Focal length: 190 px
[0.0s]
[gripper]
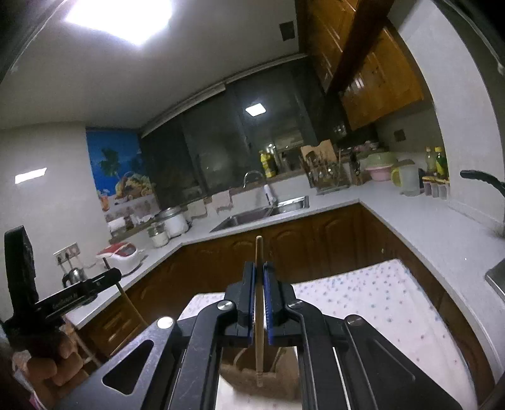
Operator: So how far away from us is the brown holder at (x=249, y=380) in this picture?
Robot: 0.8 feet
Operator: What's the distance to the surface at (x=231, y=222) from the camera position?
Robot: 5.6 feet
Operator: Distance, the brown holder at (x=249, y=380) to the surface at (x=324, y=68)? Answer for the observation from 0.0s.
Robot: 6.1 feet
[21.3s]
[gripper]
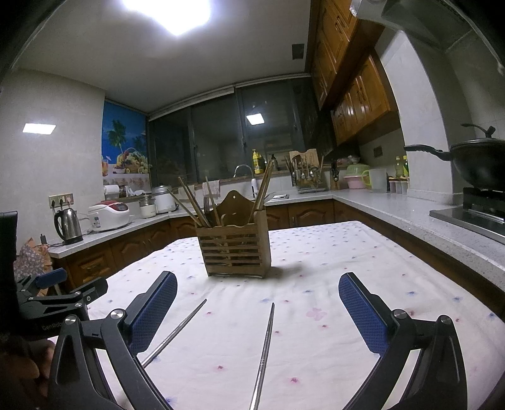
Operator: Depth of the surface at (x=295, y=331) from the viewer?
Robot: 0.7 feet
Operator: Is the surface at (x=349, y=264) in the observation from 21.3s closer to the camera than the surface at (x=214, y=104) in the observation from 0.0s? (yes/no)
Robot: yes
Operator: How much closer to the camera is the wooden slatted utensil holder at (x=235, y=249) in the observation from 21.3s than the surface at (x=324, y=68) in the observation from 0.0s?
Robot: 2.6 feet
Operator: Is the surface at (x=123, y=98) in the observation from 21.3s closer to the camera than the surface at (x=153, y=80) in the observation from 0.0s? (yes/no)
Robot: no
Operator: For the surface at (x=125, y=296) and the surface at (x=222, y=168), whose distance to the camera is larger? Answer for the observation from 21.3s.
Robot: the surface at (x=222, y=168)
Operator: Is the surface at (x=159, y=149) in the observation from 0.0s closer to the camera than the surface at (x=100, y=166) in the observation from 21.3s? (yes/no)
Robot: no
